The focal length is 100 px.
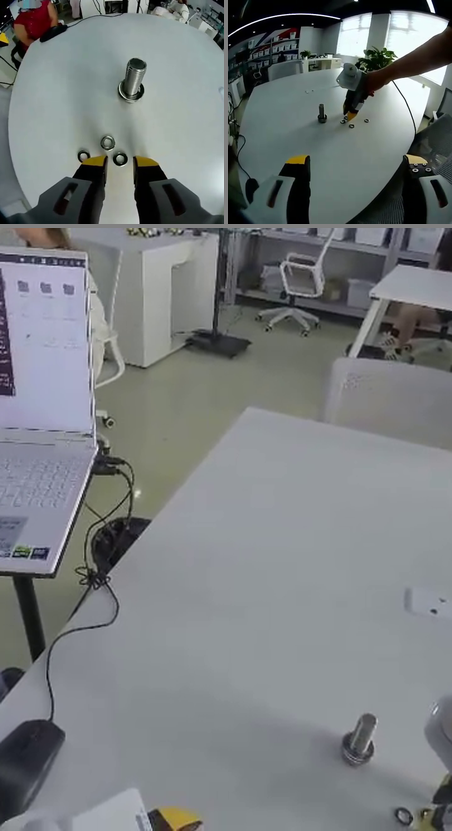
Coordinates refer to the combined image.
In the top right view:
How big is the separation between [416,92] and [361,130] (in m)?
0.91

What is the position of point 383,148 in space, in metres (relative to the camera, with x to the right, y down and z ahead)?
(0.134, 0.114, 0.273)

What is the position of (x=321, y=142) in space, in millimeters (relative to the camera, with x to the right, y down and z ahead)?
(-56, 92, 290)

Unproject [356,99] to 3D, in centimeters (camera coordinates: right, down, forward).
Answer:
(5.2, -4.2, 31.7)

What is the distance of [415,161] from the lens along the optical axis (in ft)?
0.24

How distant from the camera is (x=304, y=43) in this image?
3761 millimetres

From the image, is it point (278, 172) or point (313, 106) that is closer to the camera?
point (278, 172)

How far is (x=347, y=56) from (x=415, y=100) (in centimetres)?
359.2

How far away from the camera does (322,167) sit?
22.2cm

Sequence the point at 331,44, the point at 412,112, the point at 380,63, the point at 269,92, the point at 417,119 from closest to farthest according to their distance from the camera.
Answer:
the point at 417,119 < the point at 412,112 < the point at 269,92 < the point at 380,63 < the point at 331,44

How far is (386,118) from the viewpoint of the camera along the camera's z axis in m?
0.40

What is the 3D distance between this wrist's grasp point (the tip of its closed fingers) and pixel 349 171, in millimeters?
135

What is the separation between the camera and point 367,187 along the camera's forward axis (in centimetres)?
17.6

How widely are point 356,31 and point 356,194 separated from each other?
4192 mm

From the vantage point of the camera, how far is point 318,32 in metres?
3.85

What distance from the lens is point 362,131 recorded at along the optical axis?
33.6 cm

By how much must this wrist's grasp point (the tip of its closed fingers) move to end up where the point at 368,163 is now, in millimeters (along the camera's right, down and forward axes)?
(53, 79, 118)

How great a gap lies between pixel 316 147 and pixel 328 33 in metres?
5.38

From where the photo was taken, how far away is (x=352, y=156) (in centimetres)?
25.4

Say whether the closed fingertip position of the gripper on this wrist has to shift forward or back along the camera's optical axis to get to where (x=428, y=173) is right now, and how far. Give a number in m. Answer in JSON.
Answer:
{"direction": "back", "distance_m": 0.064}

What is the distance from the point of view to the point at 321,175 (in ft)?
0.66

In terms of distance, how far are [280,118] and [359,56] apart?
3.54m

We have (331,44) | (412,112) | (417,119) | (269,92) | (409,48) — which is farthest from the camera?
(331,44)

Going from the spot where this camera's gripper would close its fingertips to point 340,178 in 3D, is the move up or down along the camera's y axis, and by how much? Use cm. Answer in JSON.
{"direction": "down", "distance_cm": 9.8}

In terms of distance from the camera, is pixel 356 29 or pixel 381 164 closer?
pixel 381 164

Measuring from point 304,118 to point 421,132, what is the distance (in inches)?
19.17

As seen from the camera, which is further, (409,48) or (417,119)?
(409,48)
